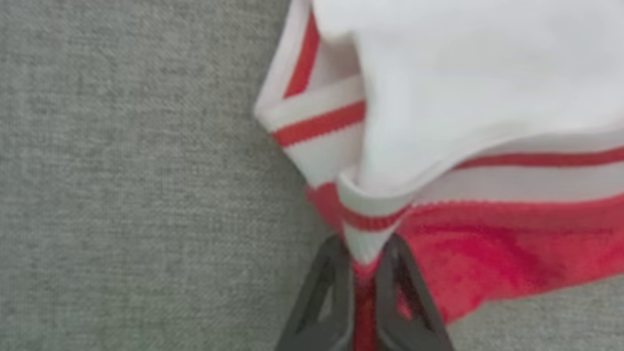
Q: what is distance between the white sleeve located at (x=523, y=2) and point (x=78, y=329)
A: Approximately 0.117 metres.
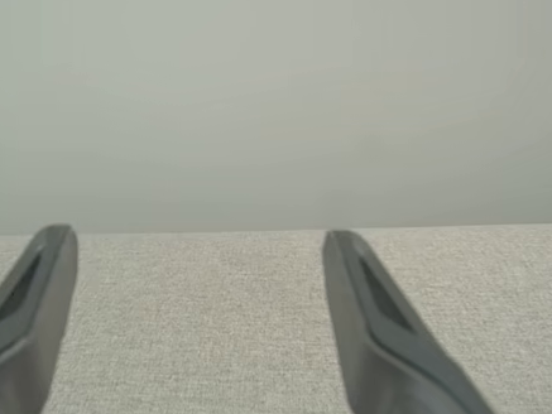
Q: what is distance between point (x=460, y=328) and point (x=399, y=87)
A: Approximately 0.317 metres.
